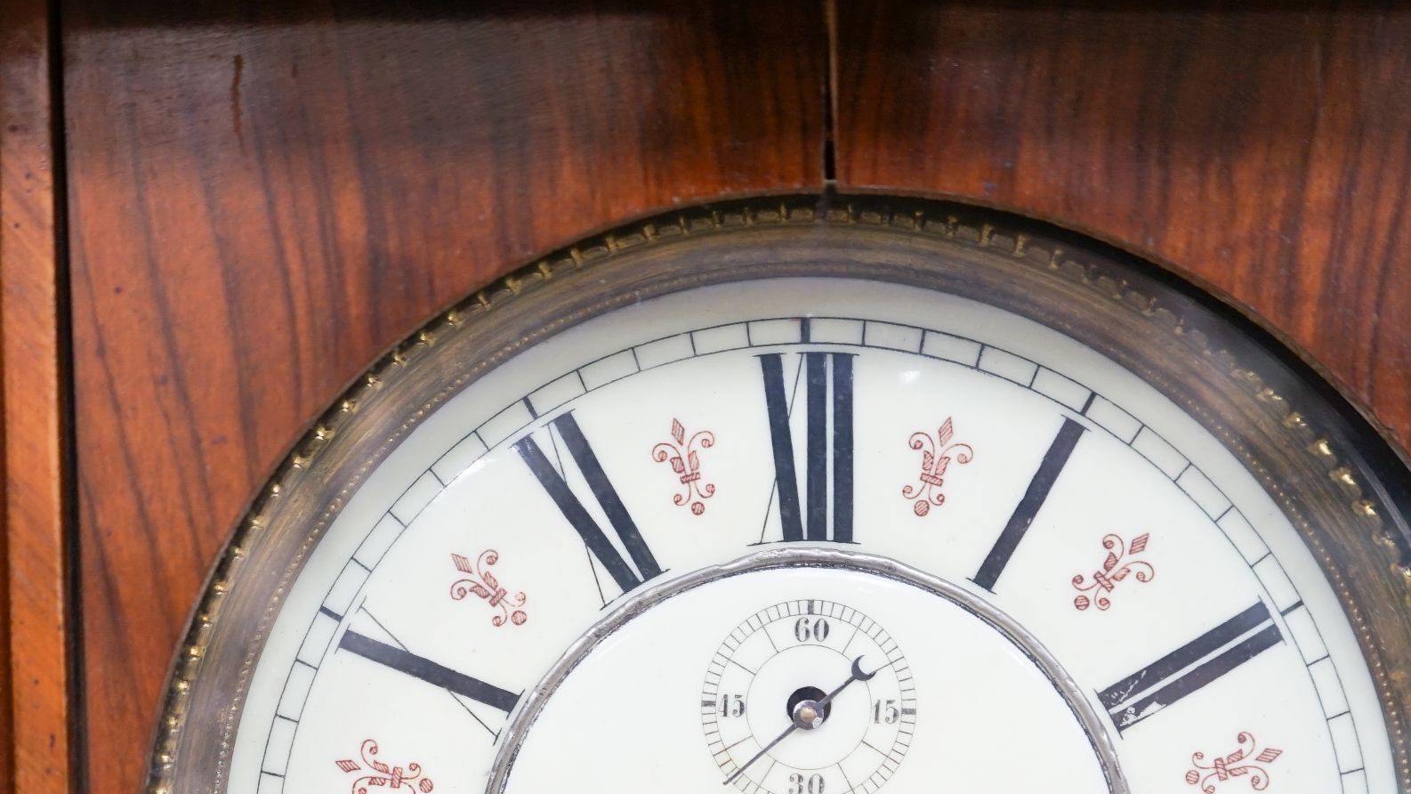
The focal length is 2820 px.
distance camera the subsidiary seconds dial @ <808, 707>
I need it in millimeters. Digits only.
387

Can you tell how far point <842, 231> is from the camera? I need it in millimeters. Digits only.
383

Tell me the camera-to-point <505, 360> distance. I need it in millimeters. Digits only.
385

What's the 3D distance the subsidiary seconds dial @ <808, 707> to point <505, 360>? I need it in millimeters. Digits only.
63

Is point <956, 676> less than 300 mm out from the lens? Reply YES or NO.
NO

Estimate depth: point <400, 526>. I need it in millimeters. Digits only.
387

